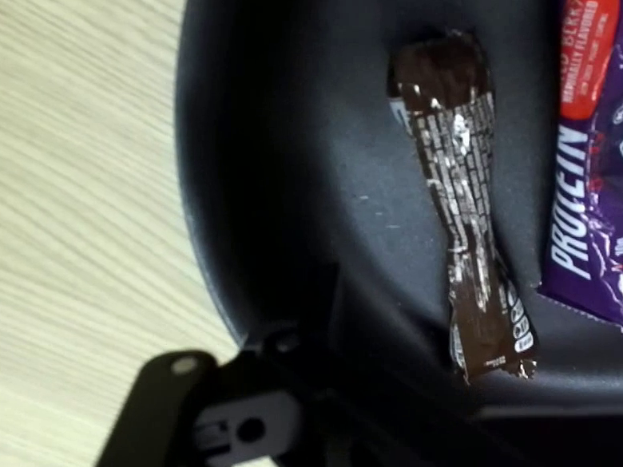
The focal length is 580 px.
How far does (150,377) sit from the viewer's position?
10.7 cm

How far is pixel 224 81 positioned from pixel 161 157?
0.267ft

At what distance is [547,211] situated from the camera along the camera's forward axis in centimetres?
20.6

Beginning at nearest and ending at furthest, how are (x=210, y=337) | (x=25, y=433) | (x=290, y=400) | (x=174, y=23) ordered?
(x=290, y=400), (x=174, y=23), (x=210, y=337), (x=25, y=433)

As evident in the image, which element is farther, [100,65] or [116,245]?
[116,245]

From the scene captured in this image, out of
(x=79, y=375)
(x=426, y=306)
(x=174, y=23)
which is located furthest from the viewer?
(x=79, y=375)

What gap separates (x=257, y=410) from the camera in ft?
0.349

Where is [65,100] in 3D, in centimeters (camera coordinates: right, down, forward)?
(-8.2, -4.5, 20.9)

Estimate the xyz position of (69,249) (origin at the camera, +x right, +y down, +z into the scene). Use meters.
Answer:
(-0.093, 0.006, 0.243)

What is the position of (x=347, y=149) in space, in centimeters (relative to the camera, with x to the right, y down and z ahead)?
(1.3, -2.9, 20.2)

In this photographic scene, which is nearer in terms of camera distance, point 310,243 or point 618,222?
point 618,222

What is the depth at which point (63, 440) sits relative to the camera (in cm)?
30.5

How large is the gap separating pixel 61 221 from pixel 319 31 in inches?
4.91

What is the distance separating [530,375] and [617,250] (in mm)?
75

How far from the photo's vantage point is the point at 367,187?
0.209m

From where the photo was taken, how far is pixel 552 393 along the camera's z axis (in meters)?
0.237

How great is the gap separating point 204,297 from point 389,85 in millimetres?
124

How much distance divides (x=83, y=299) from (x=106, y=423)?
0.244ft

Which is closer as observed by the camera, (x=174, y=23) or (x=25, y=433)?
(x=174, y=23)

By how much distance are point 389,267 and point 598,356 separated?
3.89 inches

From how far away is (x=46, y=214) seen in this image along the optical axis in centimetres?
23.5

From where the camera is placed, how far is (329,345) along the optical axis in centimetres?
11.4

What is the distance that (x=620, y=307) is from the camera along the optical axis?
0.599ft
